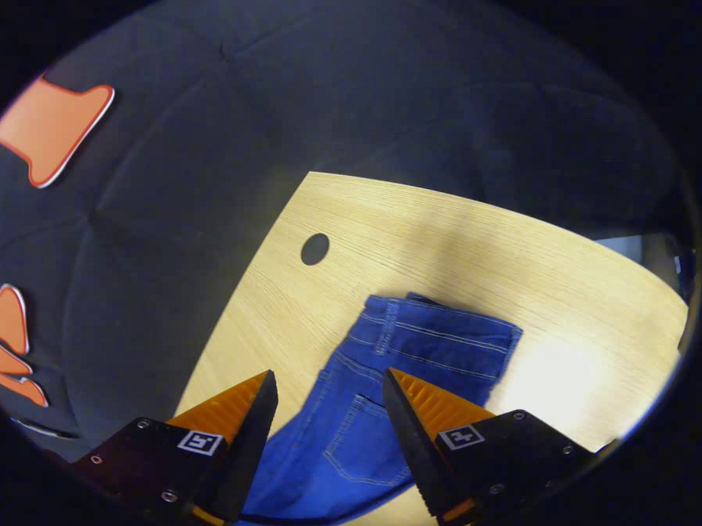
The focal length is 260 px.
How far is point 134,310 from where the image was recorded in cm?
28.0

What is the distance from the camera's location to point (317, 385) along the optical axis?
0.27 meters

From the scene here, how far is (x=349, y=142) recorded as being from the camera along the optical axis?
0.47 meters

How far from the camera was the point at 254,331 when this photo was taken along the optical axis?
1.238 feet

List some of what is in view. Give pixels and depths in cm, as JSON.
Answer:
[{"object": "wooden table", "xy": [523, 255], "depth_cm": 21.0}, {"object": "blue jeans", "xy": [369, 376], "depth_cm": 23.7}]

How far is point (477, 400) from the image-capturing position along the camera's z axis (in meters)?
0.17

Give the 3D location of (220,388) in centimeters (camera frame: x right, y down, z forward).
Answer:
(-23.5, 26.7, 36.3)

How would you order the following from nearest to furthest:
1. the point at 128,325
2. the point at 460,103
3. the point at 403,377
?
the point at 403,377 < the point at 128,325 < the point at 460,103

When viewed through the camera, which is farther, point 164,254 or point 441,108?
point 441,108

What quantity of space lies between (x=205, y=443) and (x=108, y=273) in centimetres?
34.9

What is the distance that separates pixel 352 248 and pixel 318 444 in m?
0.29

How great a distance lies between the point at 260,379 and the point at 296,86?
487 mm

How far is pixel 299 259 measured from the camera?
0.39 meters

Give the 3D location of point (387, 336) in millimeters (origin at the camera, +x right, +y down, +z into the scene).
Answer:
(39, 85, 246)

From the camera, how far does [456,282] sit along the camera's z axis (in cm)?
24.2

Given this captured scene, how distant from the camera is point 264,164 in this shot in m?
0.39

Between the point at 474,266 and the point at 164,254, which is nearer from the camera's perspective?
the point at 474,266

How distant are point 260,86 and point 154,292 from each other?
0.42m
